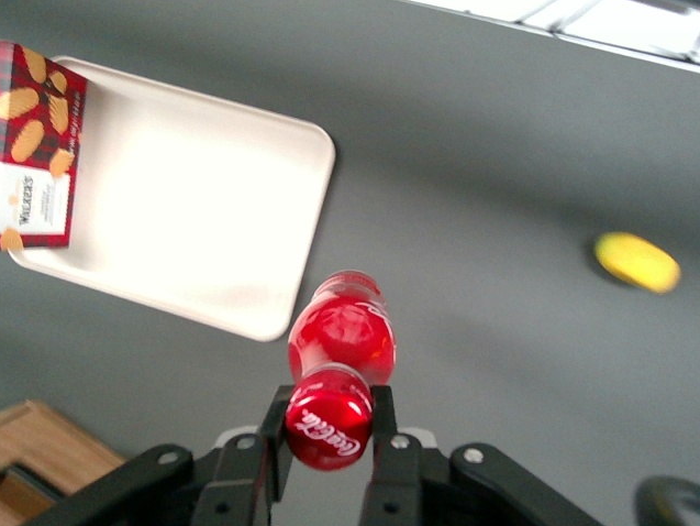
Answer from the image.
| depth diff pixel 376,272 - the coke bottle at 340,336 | 13 inches |
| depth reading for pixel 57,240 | 20 inches |
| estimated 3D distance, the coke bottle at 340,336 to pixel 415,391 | 15 inches |
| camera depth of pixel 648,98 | 19 inches |
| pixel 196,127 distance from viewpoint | 20 inches |
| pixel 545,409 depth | 20 inches |
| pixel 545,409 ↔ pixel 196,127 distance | 21 inches |
